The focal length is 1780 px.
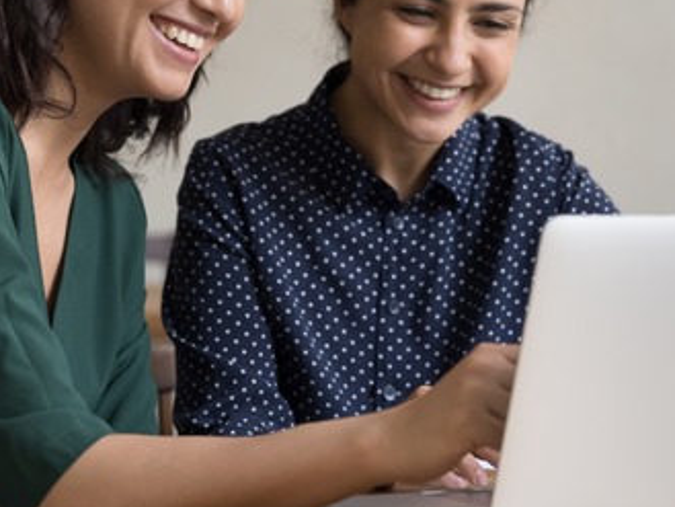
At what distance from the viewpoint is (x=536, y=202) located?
1.85 m

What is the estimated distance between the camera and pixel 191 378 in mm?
1679

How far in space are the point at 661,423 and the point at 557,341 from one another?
0.35 feet

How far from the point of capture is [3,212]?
1.14m

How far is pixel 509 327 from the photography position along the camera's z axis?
181cm

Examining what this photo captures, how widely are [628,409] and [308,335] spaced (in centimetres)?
76

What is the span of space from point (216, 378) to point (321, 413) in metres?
0.13

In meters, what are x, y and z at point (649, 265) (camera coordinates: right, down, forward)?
(0.17, 0.01, 0.98)

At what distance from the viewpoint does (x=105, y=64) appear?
1.47 metres

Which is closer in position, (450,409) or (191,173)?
(450,409)

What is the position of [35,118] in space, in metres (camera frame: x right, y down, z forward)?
(-0.25, -0.11, 1.47)

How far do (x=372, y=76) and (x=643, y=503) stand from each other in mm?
863

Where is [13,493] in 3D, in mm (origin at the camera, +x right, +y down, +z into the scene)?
(-194, 143, 1077)

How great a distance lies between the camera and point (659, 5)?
3.89 m

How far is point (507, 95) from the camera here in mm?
4088

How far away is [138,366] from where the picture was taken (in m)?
1.58

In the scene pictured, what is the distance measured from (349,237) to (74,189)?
0.36 meters

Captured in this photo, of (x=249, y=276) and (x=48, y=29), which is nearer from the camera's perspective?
(x=48, y=29)

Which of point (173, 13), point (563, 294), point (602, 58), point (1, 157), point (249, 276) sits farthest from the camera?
point (602, 58)

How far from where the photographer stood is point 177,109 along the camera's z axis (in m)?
1.75

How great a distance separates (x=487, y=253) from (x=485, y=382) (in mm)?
826

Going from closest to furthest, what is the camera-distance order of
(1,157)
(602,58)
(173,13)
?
(1,157), (173,13), (602,58)

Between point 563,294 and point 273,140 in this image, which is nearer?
point 563,294
